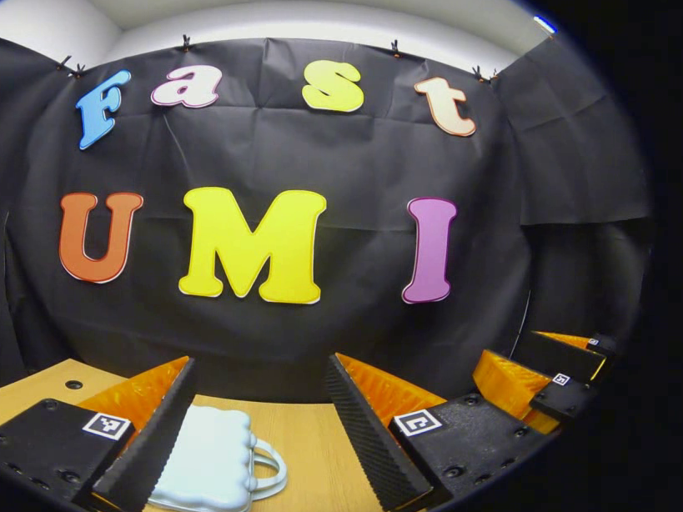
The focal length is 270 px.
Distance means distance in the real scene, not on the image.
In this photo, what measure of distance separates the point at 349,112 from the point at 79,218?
2.713 feet

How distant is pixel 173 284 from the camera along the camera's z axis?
52.3 centimetres

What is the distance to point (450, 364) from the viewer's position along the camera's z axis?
0.688 metres

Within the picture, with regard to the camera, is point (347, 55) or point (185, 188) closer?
point (185, 188)

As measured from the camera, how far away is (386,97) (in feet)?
2.103

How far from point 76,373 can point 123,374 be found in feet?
0.525

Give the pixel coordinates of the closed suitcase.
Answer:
(213, 464)

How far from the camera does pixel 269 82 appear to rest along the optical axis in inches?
22.20

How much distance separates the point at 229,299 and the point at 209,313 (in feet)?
0.207

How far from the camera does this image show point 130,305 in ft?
1.628

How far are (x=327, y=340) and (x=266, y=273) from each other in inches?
9.25

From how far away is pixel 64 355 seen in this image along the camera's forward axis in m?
0.427

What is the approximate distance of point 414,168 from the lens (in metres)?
0.650

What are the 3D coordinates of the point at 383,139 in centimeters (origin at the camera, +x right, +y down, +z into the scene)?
(12.8, -33.8, 63.3)

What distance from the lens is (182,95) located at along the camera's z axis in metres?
0.507

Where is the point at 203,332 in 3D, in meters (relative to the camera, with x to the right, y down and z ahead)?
(-0.316, 0.213, 0.541)

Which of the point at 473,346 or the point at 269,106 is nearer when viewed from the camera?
the point at 269,106
